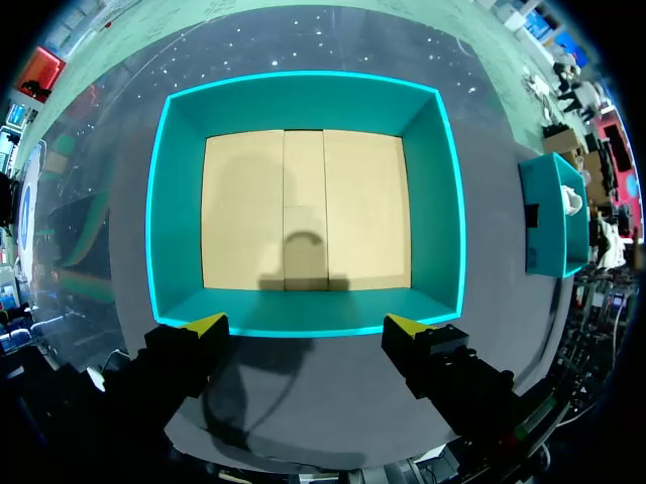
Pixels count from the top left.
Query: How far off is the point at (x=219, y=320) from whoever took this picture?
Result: 9.1 centimeters.
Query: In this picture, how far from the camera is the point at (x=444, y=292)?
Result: 23.9 centimeters.
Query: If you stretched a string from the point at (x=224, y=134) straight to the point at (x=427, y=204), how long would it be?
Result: 35.6 centimeters.
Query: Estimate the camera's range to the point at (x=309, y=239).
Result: 33.3 centimeters.
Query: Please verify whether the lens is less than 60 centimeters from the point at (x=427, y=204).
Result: Yes.
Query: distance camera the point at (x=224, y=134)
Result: 32.2 centimeters.
